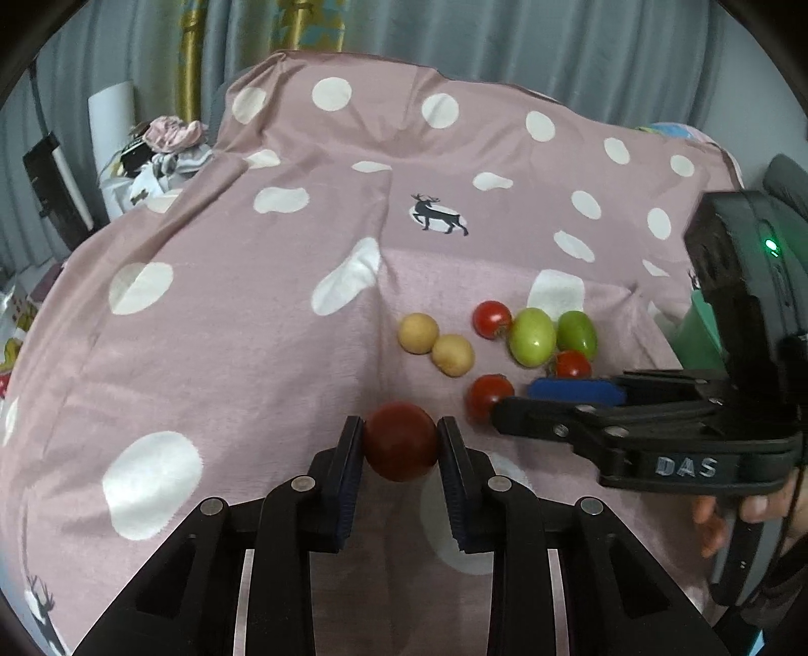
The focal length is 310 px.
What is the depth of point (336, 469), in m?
0.09
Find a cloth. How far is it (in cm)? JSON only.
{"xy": [206, 344], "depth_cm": 18.0}
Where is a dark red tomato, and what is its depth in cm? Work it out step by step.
Position in the image: (492, 320)
Edge pixels: (473, 311), (509, 328)
Apparent size = √((509 - 473)² + (328 - 311)²) = 40 px
Actual size ≈ 2.9 cm
Distance = focal length × actual size / apparent size = 310 × 2.9 / 40 = 22.5 cm
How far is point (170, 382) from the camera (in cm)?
15.6
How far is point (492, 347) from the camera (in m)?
0.22
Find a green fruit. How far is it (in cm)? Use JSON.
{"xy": [531, 338], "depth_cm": 19.8}
